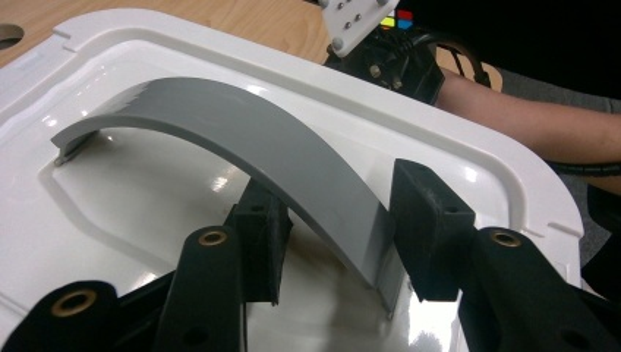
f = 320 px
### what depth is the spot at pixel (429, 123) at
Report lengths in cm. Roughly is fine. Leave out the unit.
14

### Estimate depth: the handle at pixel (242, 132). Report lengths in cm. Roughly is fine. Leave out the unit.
7

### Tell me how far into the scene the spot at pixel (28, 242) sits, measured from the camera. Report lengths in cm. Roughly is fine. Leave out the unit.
9

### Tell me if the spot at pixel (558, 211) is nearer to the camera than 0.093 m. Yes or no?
No

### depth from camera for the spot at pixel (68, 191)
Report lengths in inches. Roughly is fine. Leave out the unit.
4

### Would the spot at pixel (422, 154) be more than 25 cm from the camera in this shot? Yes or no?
No

